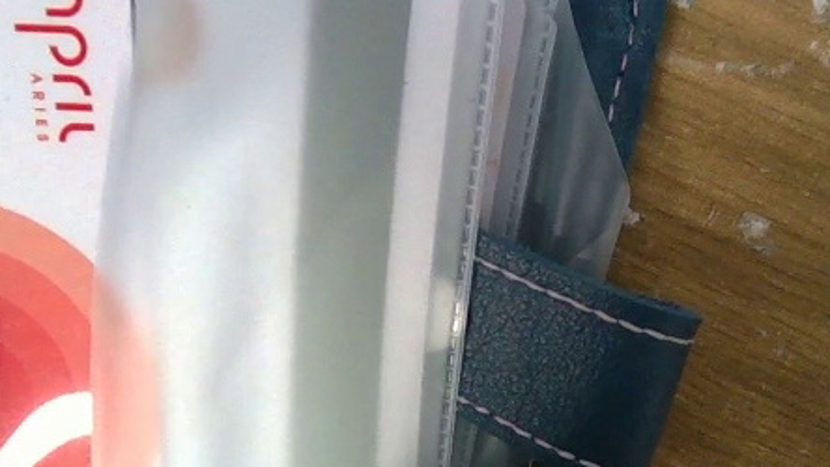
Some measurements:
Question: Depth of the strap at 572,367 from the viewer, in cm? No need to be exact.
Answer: ~8cm

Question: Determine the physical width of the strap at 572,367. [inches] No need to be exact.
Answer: ~1in

